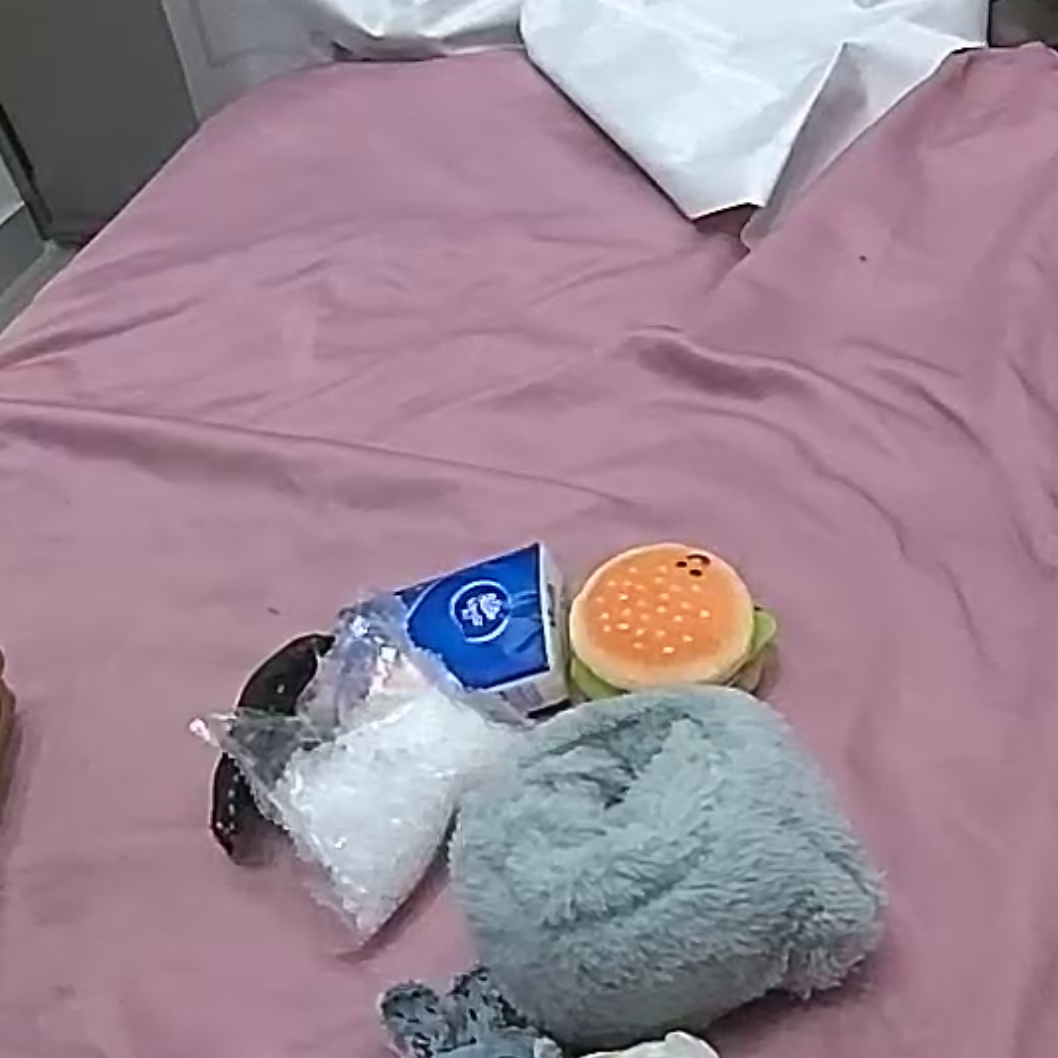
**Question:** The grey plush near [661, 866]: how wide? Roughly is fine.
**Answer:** 0.09 metres

